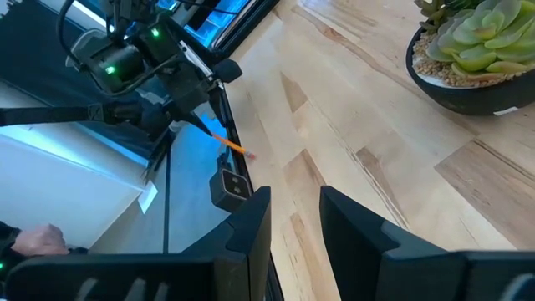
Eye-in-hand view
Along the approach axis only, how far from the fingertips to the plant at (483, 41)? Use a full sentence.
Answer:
Counting only the direction the gripper points, the plant at (483, 41) is ahead of the jaw tips by 84 millimeters.
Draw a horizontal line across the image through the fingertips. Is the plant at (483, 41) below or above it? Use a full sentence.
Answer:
In the image, the plant at (483, 41) is above the fingertips.
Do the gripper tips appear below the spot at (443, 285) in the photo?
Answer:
No.
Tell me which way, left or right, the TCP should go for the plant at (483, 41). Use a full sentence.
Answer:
Aligning the TCP with the plant at (483, 41) requires a shift to the right.
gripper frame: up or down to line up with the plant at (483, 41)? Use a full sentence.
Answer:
In the tool frame, pointing straight at the plant at (483, 41) requires the gripper to move up.
